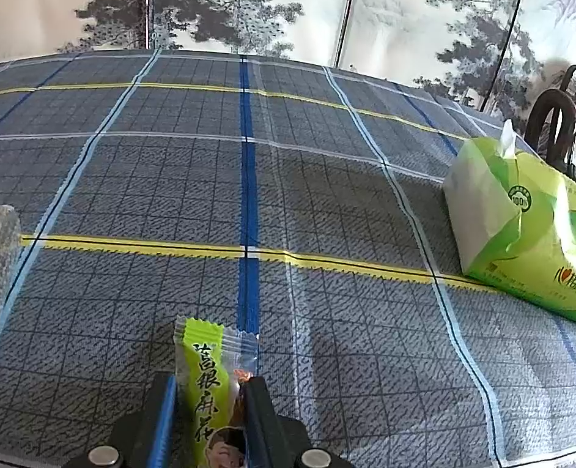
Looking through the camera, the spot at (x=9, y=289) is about 5.1 inches away.
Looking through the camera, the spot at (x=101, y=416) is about 4.1 inches away.
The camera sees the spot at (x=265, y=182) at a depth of 8.8 inches.
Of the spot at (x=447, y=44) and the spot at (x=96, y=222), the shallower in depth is the spot at (x=96, y=222).
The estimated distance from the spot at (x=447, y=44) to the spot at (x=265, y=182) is 38.9 inches.
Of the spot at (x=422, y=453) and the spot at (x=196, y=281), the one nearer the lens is the spot at (x=422, y=453).
